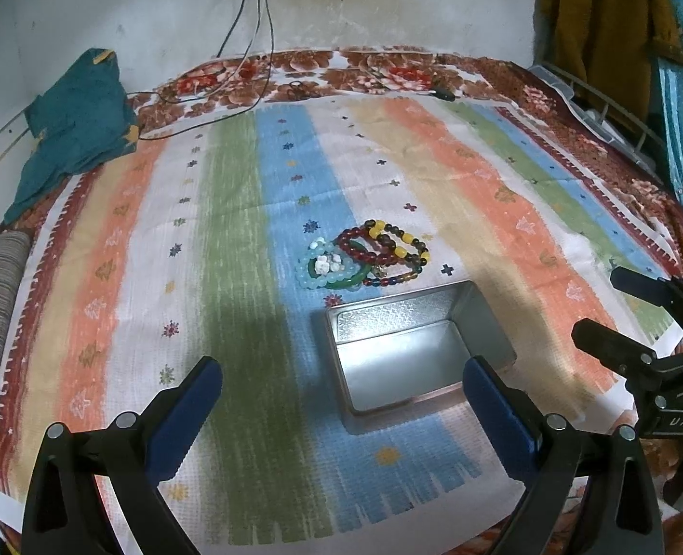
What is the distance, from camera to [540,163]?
1.820 feet

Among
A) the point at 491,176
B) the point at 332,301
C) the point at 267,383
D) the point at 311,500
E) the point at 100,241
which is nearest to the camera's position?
the point at 311,500

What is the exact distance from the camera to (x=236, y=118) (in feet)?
1.979

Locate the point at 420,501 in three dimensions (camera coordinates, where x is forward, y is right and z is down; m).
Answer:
(0.167, 0.058, 0.165)

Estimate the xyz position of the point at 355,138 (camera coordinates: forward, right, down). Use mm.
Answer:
(536, 27, -274)

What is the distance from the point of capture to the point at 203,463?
200 mm

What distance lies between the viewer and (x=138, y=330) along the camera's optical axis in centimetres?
27.9

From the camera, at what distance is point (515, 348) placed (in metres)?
0.272

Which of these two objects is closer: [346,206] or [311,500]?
[311,500]

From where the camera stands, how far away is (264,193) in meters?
0.432

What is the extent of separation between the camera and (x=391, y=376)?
0.266 meters

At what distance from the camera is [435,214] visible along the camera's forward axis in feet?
1.324

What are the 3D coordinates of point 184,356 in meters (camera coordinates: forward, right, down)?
(0.264, -0.160, 0.080)

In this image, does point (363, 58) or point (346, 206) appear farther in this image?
point (363, 58)

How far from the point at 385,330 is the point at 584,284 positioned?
330mm

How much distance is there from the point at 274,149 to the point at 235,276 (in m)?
0.298

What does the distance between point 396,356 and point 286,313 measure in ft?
0.399

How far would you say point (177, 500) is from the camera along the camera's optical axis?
6.80 inches

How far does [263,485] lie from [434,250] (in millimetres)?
322

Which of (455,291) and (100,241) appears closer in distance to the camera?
(455,291)

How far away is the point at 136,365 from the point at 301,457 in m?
0.199

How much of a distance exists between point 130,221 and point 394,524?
1.721ft

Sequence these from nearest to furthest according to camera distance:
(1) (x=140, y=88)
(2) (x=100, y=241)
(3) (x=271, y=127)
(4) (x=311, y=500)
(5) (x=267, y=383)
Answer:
(4) (x=311, y=500) < (5) (x=267, y=383) < (2) (x=100, y=241) < (3) (x=271, y=127) < (1) (x=140, y=88)
